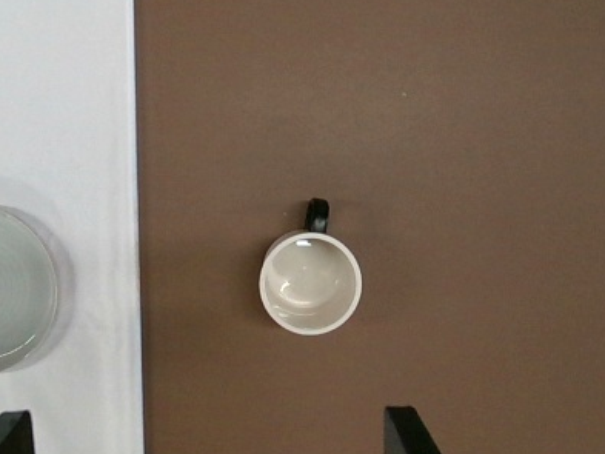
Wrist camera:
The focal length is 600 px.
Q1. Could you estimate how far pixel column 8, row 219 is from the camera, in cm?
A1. 60.6

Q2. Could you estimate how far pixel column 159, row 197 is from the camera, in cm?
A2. 62.7

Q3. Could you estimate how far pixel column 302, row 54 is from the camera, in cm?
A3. 62.3

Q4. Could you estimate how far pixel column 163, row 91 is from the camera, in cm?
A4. 61.7

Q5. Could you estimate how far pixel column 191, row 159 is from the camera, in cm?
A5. 62.6

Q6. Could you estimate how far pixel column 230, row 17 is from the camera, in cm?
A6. 61.4

